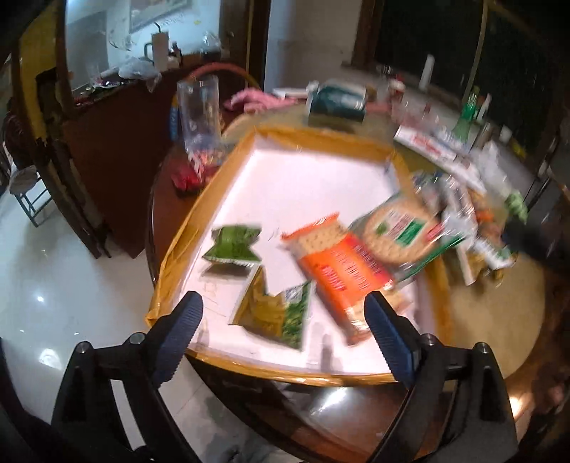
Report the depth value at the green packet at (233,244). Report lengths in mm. I'd say 188 mm.
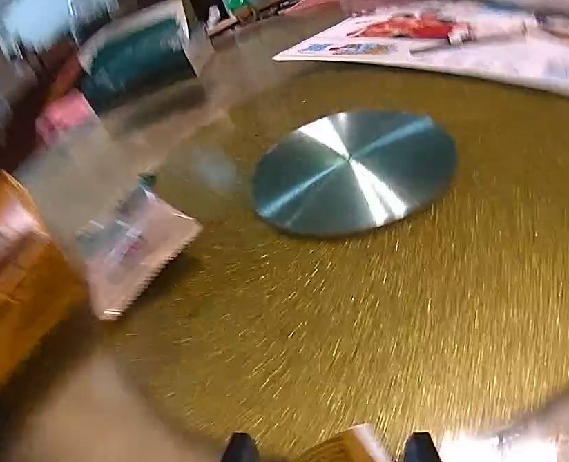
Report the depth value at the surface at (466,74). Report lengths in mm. I'd say 283 mm.
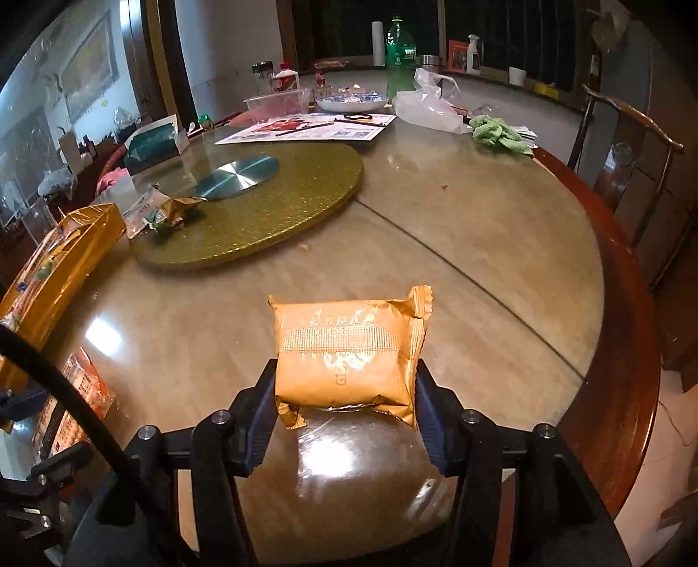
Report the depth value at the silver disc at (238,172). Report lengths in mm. I'd say 308 mm.
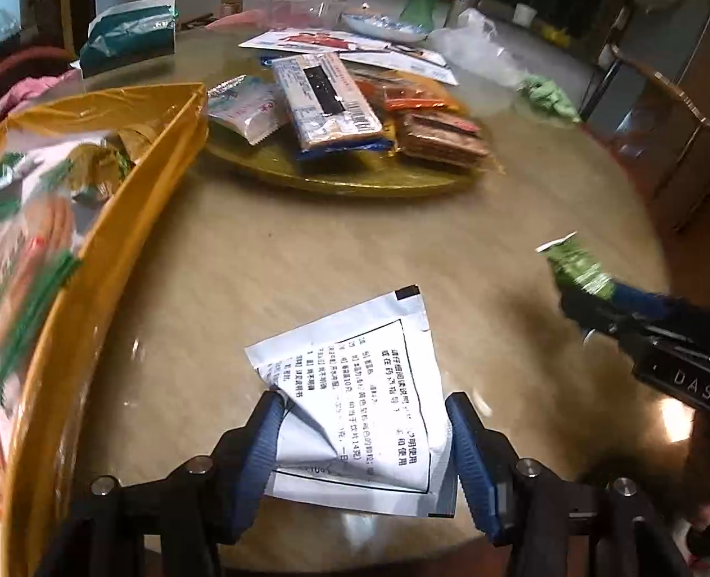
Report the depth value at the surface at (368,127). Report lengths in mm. I'd say 216 mm.
